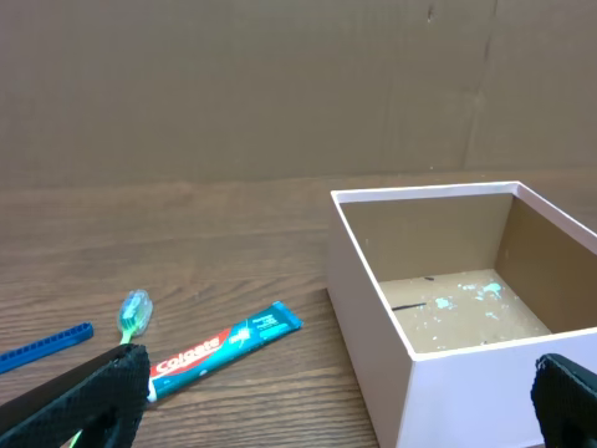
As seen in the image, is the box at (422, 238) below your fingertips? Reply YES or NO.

NO

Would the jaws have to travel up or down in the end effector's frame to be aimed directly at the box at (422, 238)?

down

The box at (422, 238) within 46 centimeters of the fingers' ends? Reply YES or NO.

YES

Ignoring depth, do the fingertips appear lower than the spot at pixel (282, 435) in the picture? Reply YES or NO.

NO

